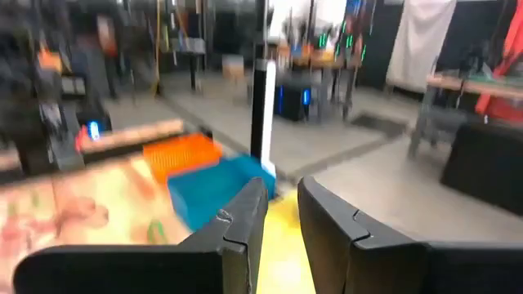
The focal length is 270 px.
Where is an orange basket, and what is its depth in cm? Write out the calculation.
Location: (182, 154)
Endpoints: (149, 166), (212, 142)
Size in pixels = √((212 − 149)² + (166 − 142)²) = 67 px
Physical size ≈ 15.4 cm
Depth = focal length × physical size / size in pixels = 270 × 15.4 / 67 = 62.1 cm
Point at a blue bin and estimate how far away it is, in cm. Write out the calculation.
Location: (204, 189)
Endpoints: (174, 208), (264, 170)
Size in pixels = √((264 − 174)² + (208 − 170)²) = 98 px
Physical size ≈ 18.9 cm
Depth = focal length × physical size / size in pixels = 270 × 18.9 / 98 = 52.1 cm
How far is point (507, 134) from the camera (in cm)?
190.6
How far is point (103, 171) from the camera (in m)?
0.568
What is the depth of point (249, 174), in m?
0.580
